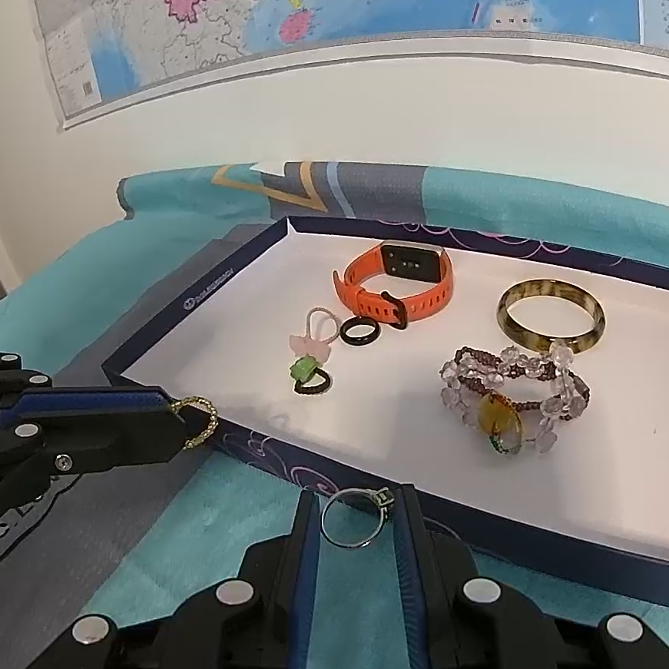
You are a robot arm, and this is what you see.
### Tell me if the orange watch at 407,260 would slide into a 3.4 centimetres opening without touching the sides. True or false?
False

